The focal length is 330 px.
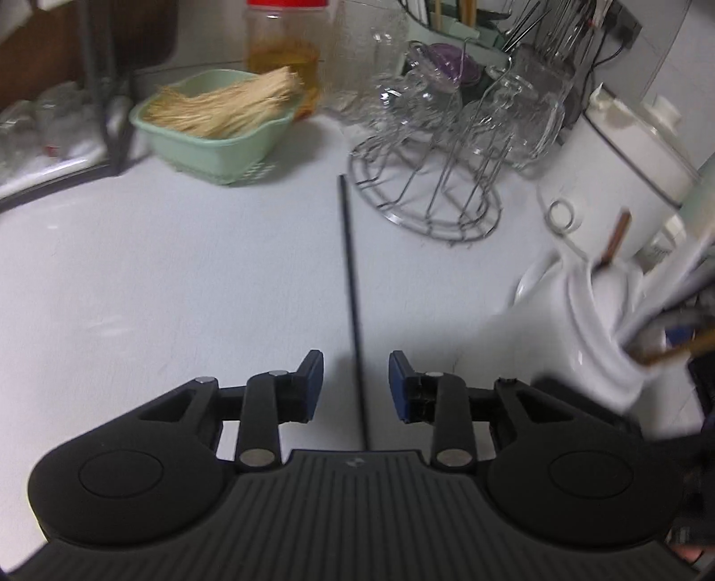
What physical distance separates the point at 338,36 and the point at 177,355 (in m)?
0.358

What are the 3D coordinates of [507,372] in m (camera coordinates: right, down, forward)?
(0.076, 0.046, 0.154)

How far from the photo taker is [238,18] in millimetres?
302

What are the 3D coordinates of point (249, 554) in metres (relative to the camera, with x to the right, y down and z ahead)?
(-0.015, 0.039, 0.034)

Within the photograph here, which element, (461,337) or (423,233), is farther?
(423,233)

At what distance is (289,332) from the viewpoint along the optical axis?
215 mm

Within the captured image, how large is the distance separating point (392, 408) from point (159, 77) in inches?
18.42

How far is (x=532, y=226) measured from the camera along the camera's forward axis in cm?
34.6

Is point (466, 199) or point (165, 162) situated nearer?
point (165, 162)

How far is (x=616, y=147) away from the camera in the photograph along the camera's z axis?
24.5cm

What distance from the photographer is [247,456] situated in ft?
0.195

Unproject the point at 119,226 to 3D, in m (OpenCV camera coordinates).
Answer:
(-0.201, -0.047, 0.229)

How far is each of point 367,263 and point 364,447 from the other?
13.8cm

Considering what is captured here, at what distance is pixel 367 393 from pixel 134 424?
159 millimetres

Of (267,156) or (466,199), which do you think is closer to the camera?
(267,156)

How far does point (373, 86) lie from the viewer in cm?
26.7

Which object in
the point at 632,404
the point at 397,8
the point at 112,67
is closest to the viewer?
the point at 632,404

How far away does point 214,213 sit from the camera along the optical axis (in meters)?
0.258

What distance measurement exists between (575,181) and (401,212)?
0.695ft

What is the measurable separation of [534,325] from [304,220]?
196 mm

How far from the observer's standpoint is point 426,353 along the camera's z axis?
228mm

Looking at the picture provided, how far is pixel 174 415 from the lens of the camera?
0.079 metres

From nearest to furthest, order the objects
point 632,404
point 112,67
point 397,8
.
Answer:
point 632,404
point 112,67
point 397,8
